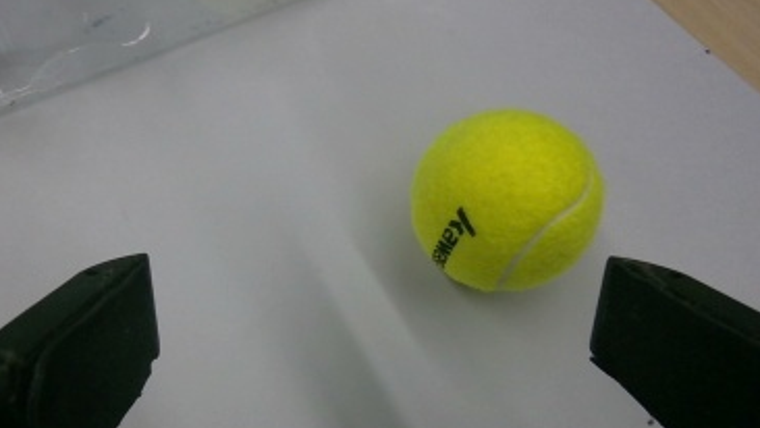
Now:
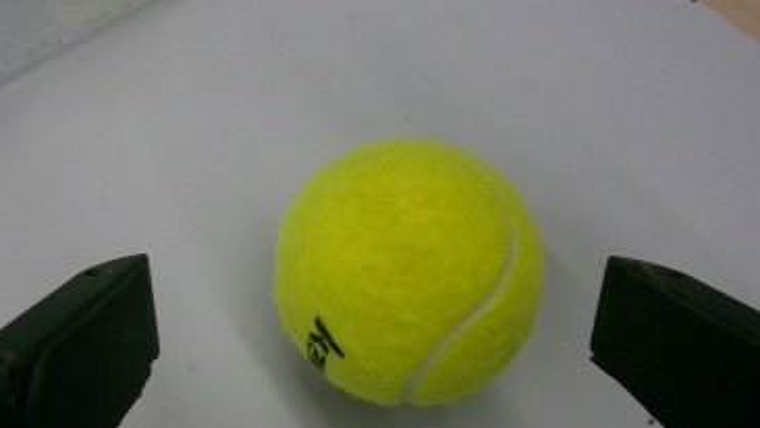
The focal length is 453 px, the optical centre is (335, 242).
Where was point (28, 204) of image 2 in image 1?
[193, 138]
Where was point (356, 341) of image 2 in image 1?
[486, 223]
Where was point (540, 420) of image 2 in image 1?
[577, 332]
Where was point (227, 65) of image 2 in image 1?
[352, 55]
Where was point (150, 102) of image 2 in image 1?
[291, 75]
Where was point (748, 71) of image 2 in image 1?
[746, 109]
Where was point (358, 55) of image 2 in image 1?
[453, 61]
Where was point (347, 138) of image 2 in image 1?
[443, 120]
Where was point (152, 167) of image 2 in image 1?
[292, 122]
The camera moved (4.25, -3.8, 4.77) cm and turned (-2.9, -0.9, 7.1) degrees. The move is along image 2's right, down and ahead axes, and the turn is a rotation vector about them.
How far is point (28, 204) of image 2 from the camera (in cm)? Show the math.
Same point in image 1: (193, 138)
Lens distortion: small
Without the rotation = (193, 138) rotated by (2.9, 0.9, -7.1) degrees = (186, 132)
Parallax in x = 186 - 28 = 158 px
Pixels from centre = 186 - 335 = -149 px
Depth = (focal length * move right - pixels from centre * move ahead) / parallax = (453 * 4.25 - (-149) * 4.77) / 158 = (1925.25 - (-710.73)) / 158 = 2635.98 / 158 = 16.7 cm
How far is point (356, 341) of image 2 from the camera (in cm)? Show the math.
Same point in image 1: (486, 223)
Lens distortion: small
Without the rotation = (486, 223) rotated by (2.9, 0.9, -7.1) degrees = (490, 181)
Parallax in y = 181 - 341 = -160 px
Pixels from centre = 181 - 242 = -61 px
Depth = (focal length * move down - pixels from centre * move ahead) / parallax = (453 * (-3.8) - (-61) * 4.77) / (-160) = (-1721.4 - (-290.97)) / (-160) = -1430.43 / (-160) = 8.9 cm
